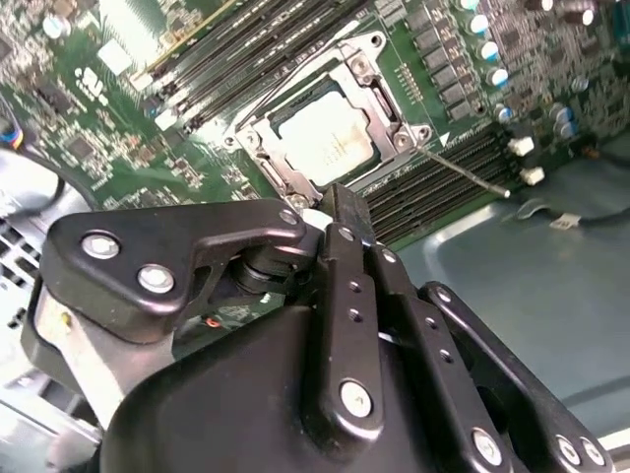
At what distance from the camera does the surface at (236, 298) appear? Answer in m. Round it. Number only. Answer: 0.11
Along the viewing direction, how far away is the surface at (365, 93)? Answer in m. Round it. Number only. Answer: 0.20
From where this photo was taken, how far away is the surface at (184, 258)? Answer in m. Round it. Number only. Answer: 0.08
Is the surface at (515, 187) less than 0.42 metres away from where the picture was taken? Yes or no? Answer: yes
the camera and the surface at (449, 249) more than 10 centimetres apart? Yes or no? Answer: yes
